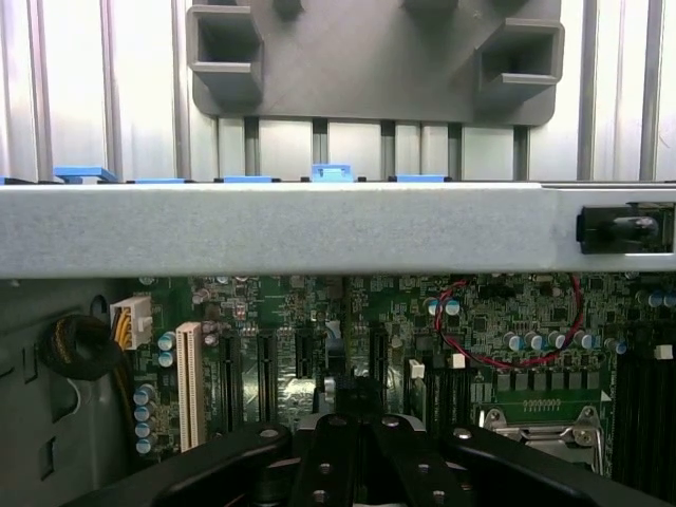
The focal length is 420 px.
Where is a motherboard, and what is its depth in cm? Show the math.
Location: (270, 335)
Endpoints: (134, 374), (616, 374)
Apparent size = 616 - 134 = 482 px
Real size ≈ 27.4 cm
Distance from the camera = focal length * real size / apparent size = 420 * 27.4 / 482 = 23.9 cm
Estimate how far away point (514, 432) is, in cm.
23.6
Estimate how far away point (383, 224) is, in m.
0.08
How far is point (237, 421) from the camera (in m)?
0.23
